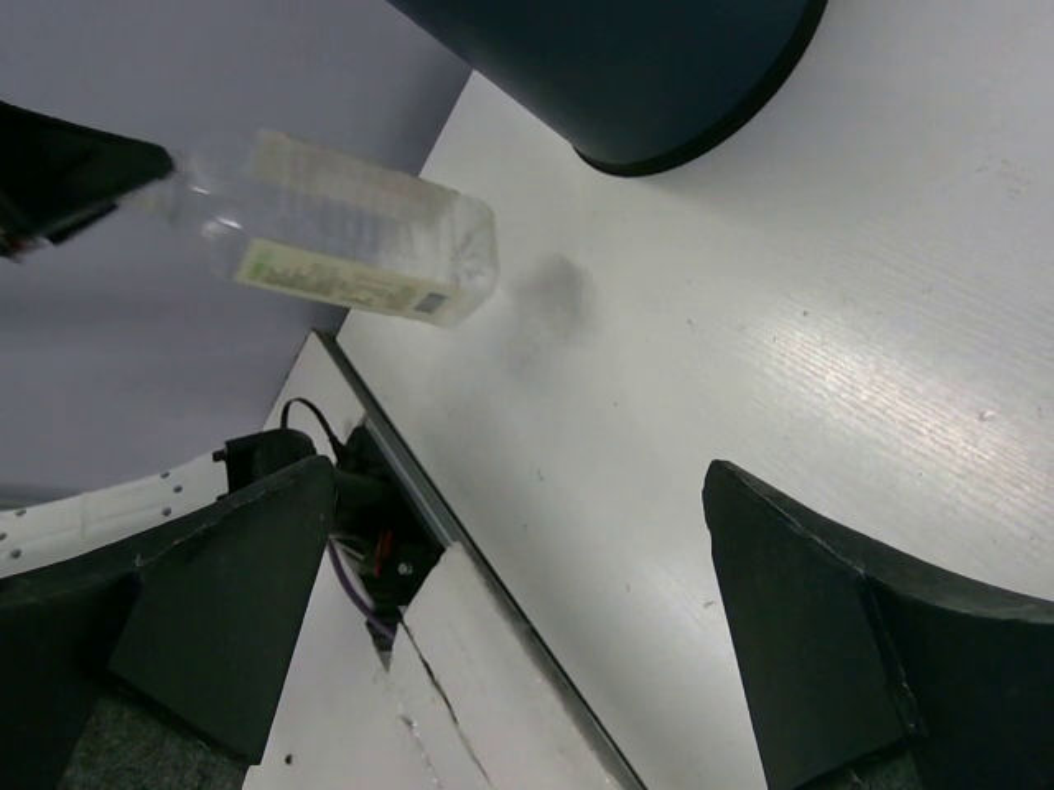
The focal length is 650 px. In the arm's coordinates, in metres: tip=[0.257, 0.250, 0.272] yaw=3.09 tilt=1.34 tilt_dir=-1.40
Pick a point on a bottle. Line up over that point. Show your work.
Bottle: at (287, 214)
Going straight down, the gripper lands at: (879, 563)
Error right in the picture ≈ -0.229 m
Error up in the picture ≈ 0.202 m
Picture right, in the arm's axes = (cos(yaw), sin(yaw)) = (cos(3.09), sin(3.09)) = (-0.999, 0.052)
Picture up, in the arm's axes = (-sin(yaw), cos(yaw)) = (-0.052, -0.999)
Move = error right × picture right + error up × picture up = -0.229 × (-0.999, 0.052) + 0.202 × (-0.052, -0.999) = (0.218, -0.214) m
Target = tip + move = (0.257, 0.250) + (0.218, -0.214) = (0.475, 0.036) m
Length of the move = √(0.218² + (-0.214)²) = 0.305 m
Lined up to begin with (within 0.02 m)? 0.305 ≥ 0.02, so no
